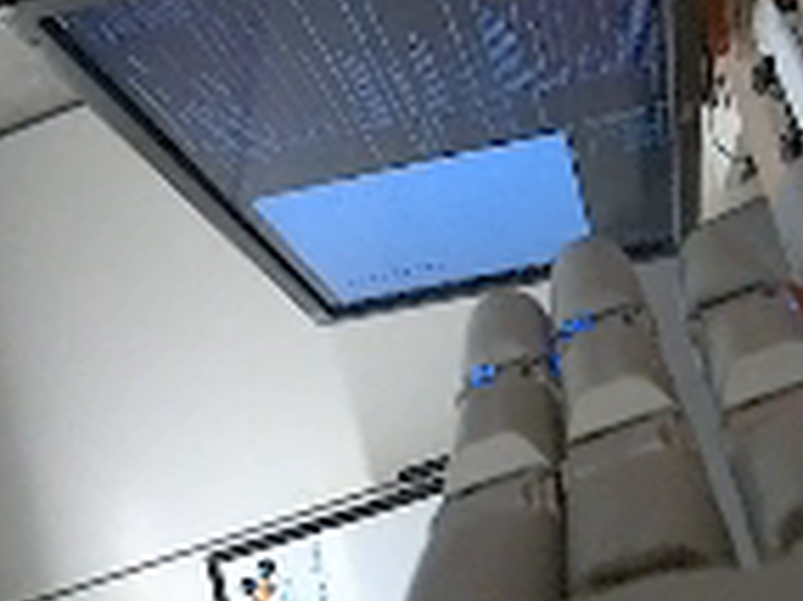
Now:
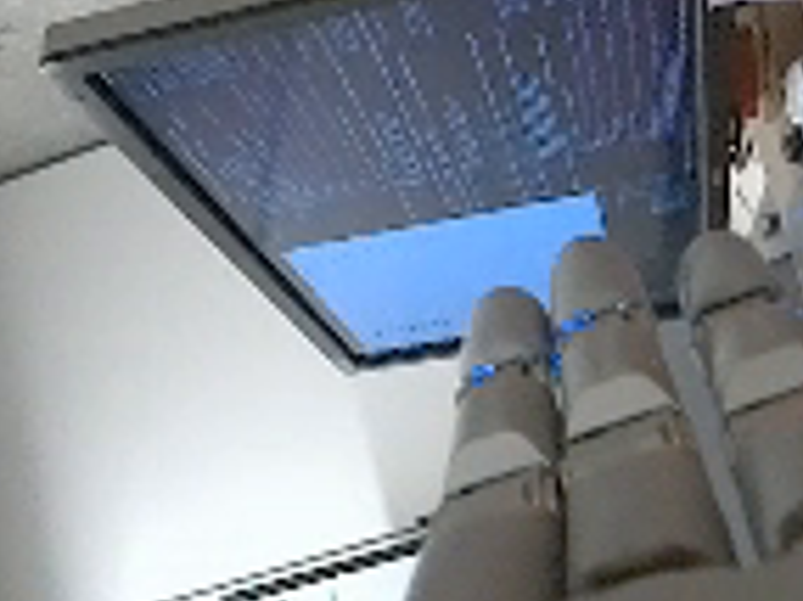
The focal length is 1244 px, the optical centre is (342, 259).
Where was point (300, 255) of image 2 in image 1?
[269, 205]
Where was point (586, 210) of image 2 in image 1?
[558, 151]
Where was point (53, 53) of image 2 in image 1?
out of view
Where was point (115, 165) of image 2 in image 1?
[87, 125]
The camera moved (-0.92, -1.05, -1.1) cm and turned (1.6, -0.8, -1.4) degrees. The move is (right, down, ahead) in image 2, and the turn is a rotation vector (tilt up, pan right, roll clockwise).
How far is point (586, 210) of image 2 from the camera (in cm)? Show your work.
Same point in image 1: (558, 151)
Lens distortion: small, but non-square pixels can throw off triangulation
Depth by eye ≈ 90.5 cm
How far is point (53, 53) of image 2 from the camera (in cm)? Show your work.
Same point in image 1: out of view, so can't triangulate
Depth by eye ≈ 66.9 cm
